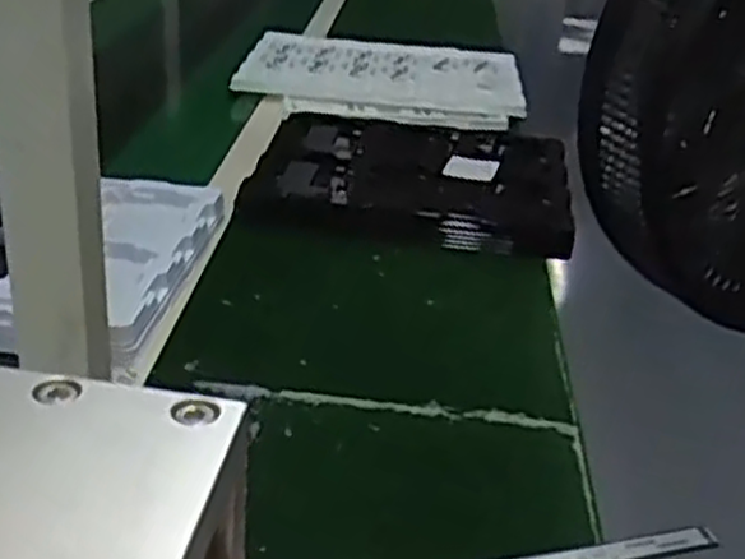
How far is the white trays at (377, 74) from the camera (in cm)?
127.6
